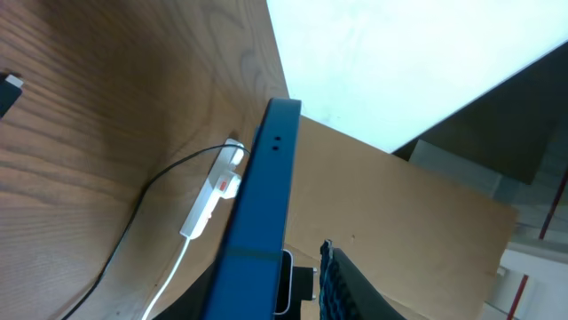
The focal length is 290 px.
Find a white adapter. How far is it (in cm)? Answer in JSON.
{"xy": [222, 183], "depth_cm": 52.8}
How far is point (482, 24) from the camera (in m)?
0.311
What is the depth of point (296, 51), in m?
0.566
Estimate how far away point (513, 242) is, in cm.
230.4
